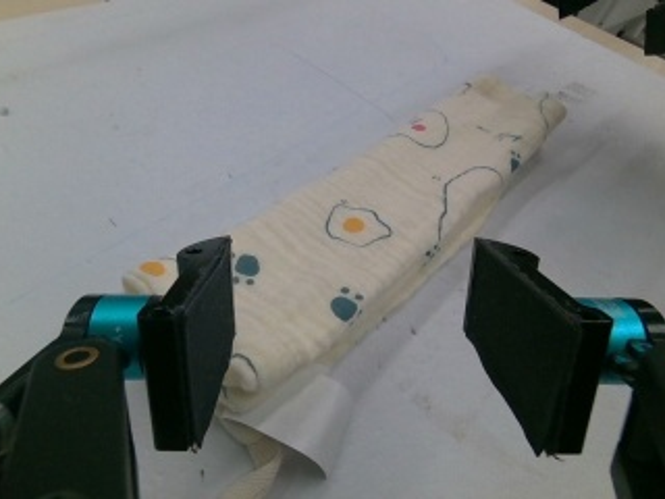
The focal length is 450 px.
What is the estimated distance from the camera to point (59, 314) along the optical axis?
0.170 m

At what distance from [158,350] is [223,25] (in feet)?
1.104

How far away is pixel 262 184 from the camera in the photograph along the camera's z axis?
0.795ft

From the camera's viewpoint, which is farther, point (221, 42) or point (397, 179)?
point (221, 42)

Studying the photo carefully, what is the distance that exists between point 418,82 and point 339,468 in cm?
29.0

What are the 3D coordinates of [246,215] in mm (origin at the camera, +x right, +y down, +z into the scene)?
(-44, -17, 225)

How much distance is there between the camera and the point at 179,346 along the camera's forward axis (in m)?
0.071

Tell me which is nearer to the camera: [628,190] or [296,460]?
[296,460]

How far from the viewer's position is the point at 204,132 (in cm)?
25.9

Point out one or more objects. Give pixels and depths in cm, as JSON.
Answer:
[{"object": "cloth", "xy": [356, 240], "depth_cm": 19.7}, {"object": "white label", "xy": [308, 429], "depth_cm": 15.3}]

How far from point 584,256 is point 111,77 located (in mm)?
302

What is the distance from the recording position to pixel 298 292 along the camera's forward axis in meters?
0.173

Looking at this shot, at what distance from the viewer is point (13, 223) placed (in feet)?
0.627

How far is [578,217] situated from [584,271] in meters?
0.046

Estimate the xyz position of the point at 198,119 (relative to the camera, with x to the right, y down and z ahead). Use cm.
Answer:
(-8.0, -7.7, 26.5)

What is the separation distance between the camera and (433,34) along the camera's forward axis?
41.4 cm

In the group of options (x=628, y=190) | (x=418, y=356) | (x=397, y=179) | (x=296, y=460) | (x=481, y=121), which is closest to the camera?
(x=296, y=460)

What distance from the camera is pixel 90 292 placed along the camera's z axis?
0.179m
